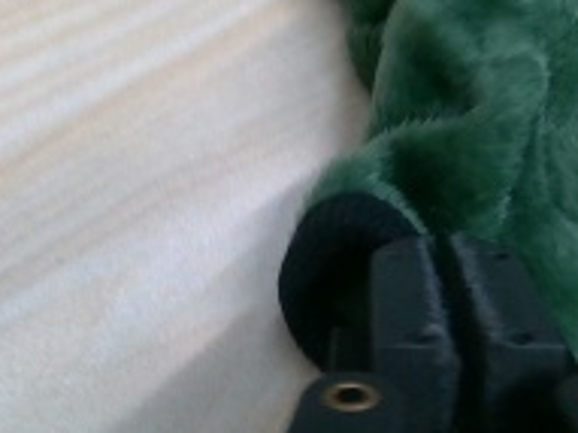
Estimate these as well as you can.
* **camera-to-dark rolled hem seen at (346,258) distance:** 100 millimeters
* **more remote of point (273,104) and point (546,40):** point (273,104)
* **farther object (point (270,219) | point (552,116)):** point (270,219)
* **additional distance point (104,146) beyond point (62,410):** 26 millimeters
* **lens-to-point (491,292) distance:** 82 millimeters
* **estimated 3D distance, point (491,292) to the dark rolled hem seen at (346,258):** 25 millimeters
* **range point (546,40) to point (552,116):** 13 millimeters
